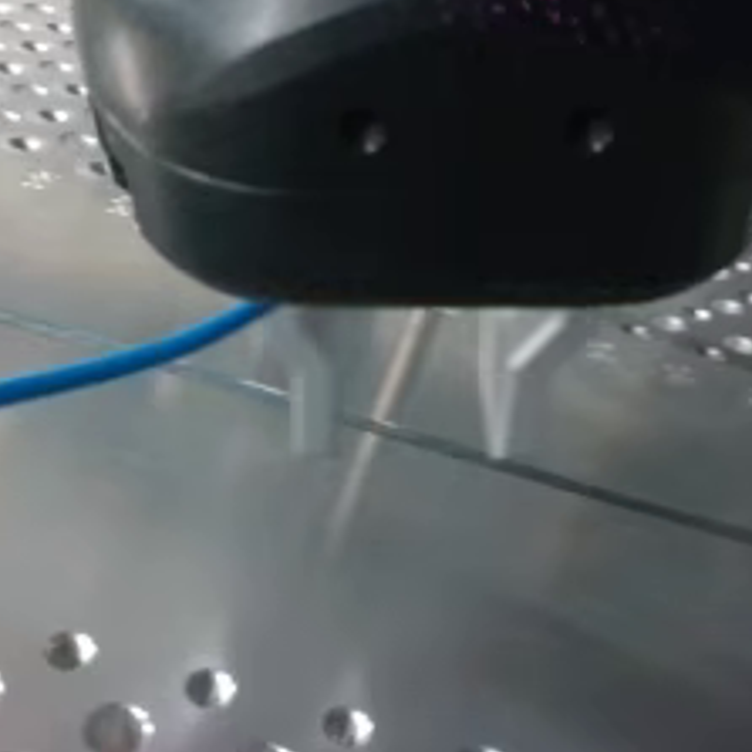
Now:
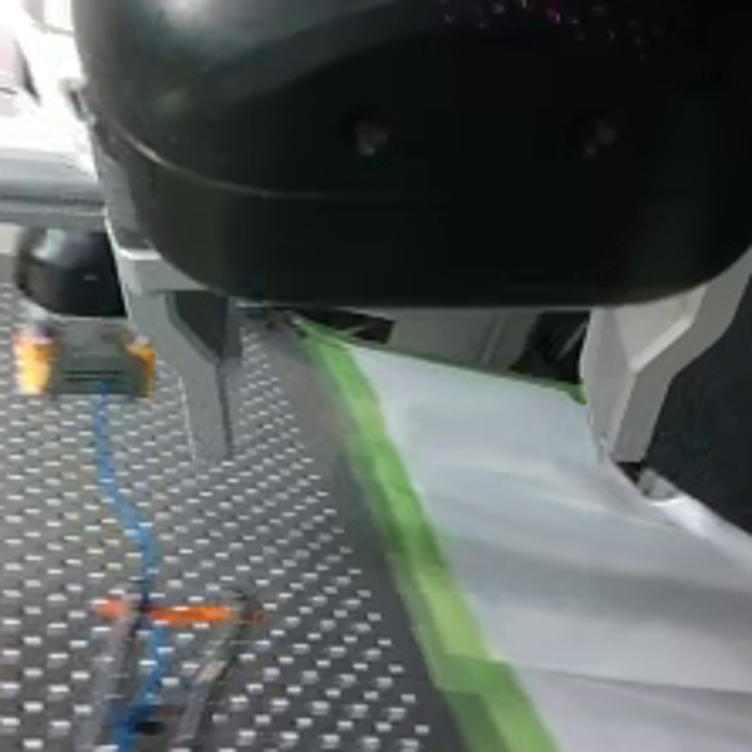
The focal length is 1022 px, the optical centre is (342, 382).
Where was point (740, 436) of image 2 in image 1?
out of view
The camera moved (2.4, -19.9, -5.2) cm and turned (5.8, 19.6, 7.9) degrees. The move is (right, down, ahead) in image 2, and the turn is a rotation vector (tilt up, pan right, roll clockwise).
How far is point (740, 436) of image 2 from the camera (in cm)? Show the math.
Match in image 1: out of view, so can't triangulate
Depth ~ 85.7 cm
